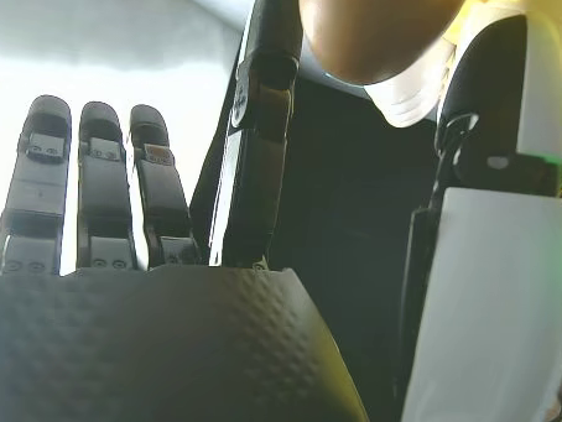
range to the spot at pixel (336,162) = 28.2 inches
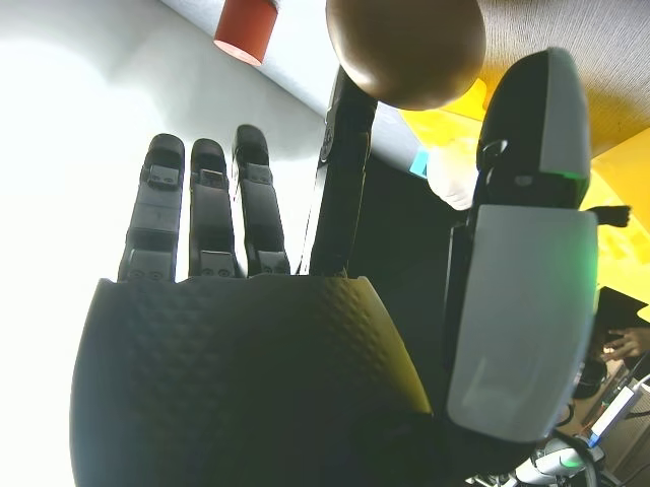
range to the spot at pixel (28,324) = 11.2 inches
